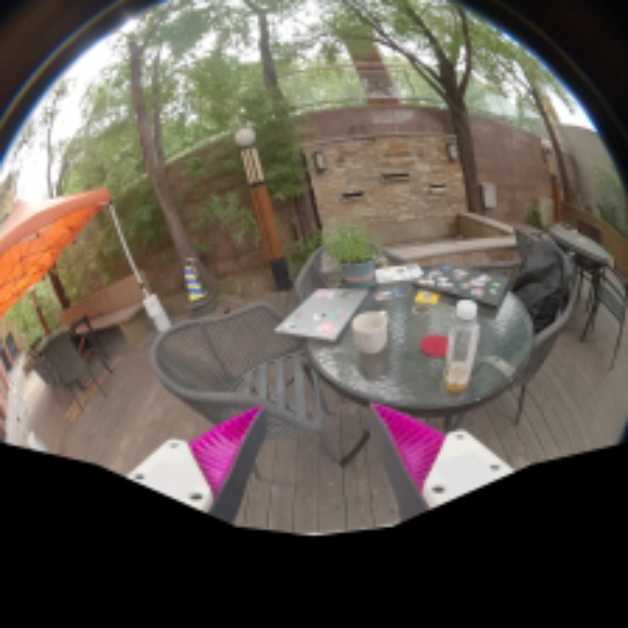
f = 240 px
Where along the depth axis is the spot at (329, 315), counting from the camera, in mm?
823
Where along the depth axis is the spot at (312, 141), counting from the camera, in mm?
2928
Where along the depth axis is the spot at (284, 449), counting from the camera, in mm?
1181
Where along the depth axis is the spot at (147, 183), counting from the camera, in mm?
2590
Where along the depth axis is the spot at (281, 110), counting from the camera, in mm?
2365
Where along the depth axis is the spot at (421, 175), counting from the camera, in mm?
3084
